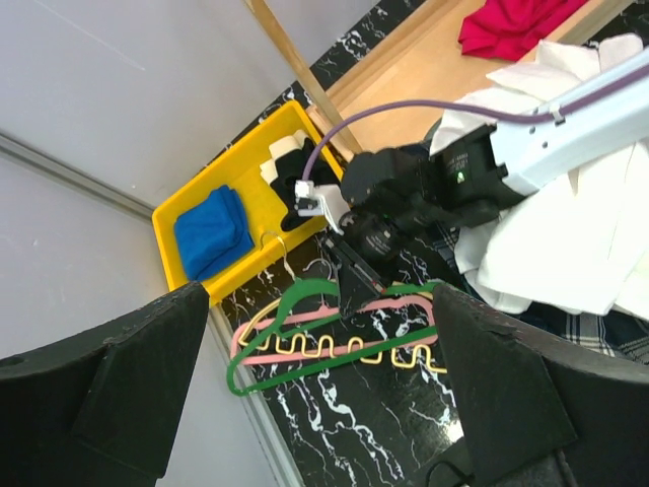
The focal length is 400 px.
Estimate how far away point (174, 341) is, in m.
0.117
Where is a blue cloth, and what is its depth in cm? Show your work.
Position in the image: (213, 235)
Edges: (179, 253), (244, 214)
Span in the image = sqrt((244 - 179)^2 + (253 - 214)^2) = 76 px
Physical span ≈ 14.7 cm
Distance from the camera = focal length * physical span / span in the image = 400 * 14.7 / 76 = 77.4 cm
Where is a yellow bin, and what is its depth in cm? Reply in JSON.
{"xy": [235, 169], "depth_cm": 78.0}
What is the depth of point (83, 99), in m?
0.641
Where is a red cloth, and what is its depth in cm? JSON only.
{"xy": [505, 29], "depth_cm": 59.4}
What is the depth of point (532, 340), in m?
0.093
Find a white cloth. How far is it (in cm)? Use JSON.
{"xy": [566, 249], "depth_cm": 34.0}
